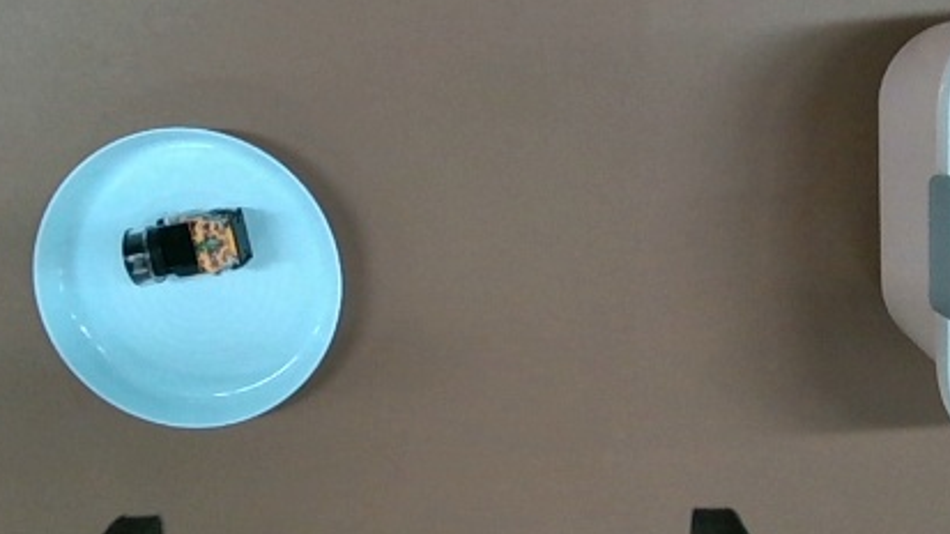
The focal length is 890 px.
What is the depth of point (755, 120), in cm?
53.4
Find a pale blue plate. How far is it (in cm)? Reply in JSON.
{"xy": [198, 351], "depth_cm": 55.5}
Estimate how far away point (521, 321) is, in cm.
55.6
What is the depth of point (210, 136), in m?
0.526
